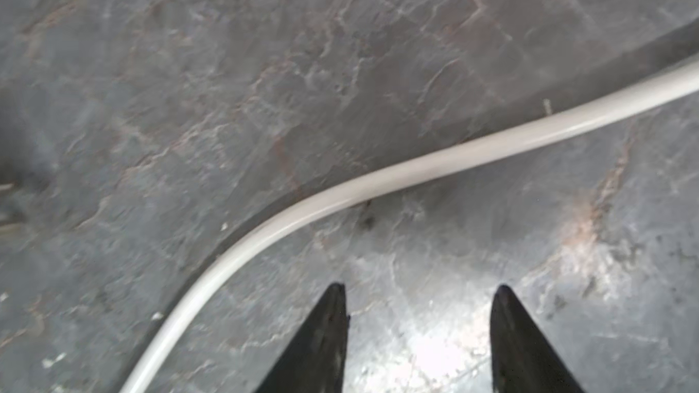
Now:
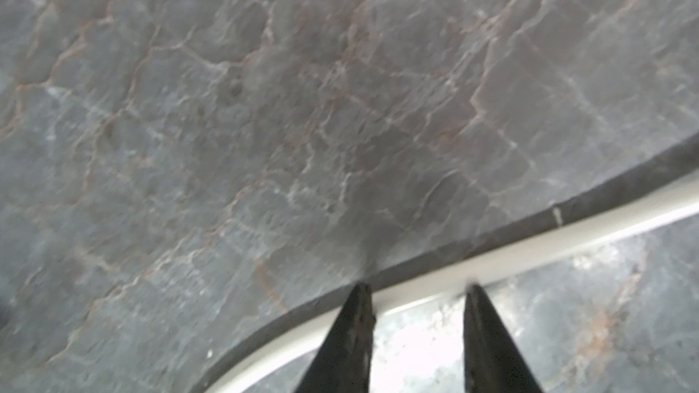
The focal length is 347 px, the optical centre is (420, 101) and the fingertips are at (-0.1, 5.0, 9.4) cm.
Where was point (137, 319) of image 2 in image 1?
[162, 189]
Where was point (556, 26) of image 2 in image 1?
out of view
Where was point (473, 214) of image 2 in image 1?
[471, 101]
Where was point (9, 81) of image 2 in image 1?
out of view
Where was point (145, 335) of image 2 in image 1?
[168, 204]
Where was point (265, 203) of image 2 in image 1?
[286, 83]
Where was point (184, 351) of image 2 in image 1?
[201, 222]
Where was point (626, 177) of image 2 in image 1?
[610, 72]
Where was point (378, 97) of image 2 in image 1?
out of view
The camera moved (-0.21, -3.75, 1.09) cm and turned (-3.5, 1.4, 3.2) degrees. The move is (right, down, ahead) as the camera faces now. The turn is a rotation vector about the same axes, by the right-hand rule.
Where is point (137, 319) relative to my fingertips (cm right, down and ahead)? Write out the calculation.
In image 1: (162, 189)
Lens distortion: small
Without the rotation = (162, 189) rotated by (3.5, -1.4, -3.2) degrees = (157, 183)
Shift in y = 183 - 319 = -136 px
Pixels from centre = 183 - 101 = 82 px
Depth = (focal length * move down - pixels from centre * move ahead) / shift = (347 * (-3.75) - 82 * 1.09) / (-136) = (-1301.25 - 89.38) / (-136) = -1390.63 / (-136) = 10.2 cm
Right of the camera ≈ -8.3 cm
Down from the camera ≈ 6.0 cm
Offset = (right, down, depth) - fingertips = (-8.3, 6.0, 10.2) - (-0.1, 5.0, 9.4) = (-8.2, 1.0, 0.8) cm
Between the fingers? no
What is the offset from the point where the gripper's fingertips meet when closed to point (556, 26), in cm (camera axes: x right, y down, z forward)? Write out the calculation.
In image 1: out of view, so can't triangulate
Depth ≈ 9.0 cm
Right of the camera ≈ 3.6 cm
Down from the camera ≈ -1.8 cm
Offset = (right, down, depth) - fingertips = (3.6, -1.8, 9.0) - (-0.1, 5.0, 9.4) = (3.7, -6.8, -0.4) cm
Between the fingers? no
